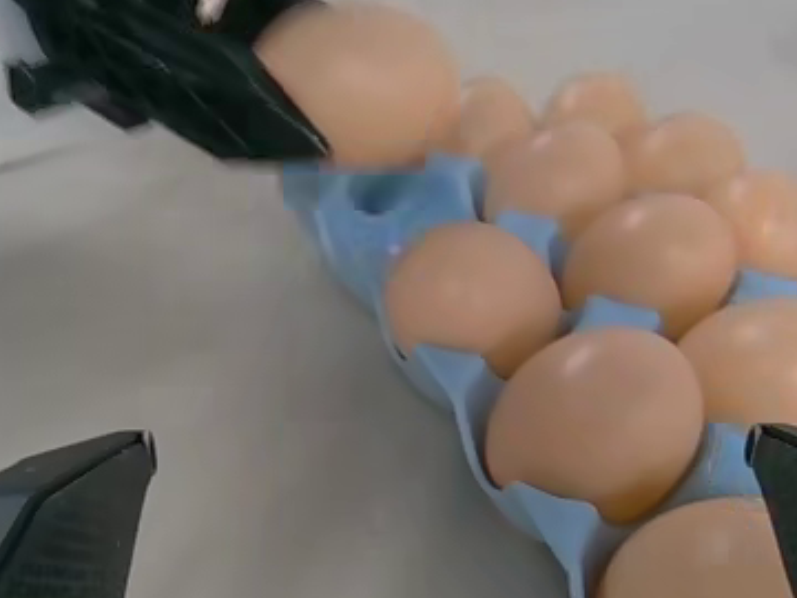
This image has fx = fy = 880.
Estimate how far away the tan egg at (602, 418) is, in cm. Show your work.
Actual size ≈ 4.2 cm
Opposite edges: (506, 387), (696, 448)
Apparent size = √((696 - 506)² + (448 - 387)²) = 200 px
Depth = focal length · actual size / apparent size = 880 · 4.2 / 200 = 18.5 cm
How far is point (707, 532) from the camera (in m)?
0.16
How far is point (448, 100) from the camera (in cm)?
24.7
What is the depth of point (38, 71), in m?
0.23
